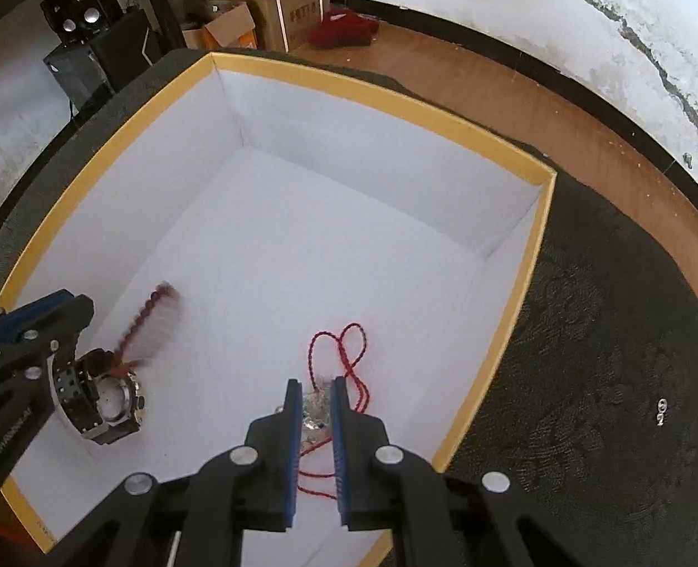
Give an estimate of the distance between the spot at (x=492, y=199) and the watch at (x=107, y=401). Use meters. Around 0.272 m.
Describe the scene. A white box with a yellow rim sits on a dark patterned surface, with a looped red cord, a watch and a dark reddish beaded item inside it. Black gripper jaws reach in at the bottom around a clear object by the red cord, and another gripper is at the left by the watch. Cardboard boxes, a red item and a reddish-brown floor are visible behind.
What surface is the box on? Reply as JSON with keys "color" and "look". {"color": "black", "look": "textured with a raised pattern"}
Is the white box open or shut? Open
